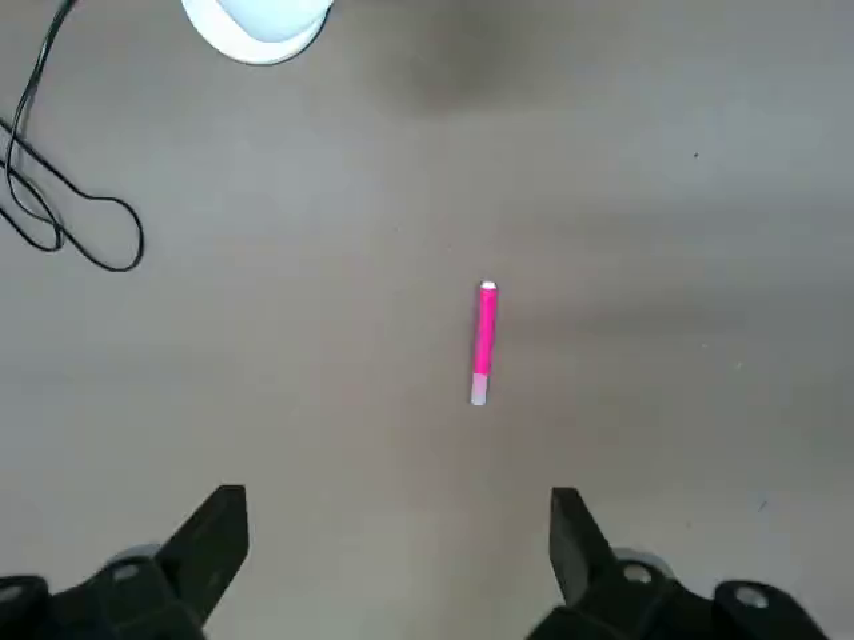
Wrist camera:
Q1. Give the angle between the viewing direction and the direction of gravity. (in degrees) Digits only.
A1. 13

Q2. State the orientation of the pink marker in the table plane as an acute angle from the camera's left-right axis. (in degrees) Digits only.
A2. 86

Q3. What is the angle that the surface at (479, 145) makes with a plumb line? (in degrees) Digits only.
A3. 90

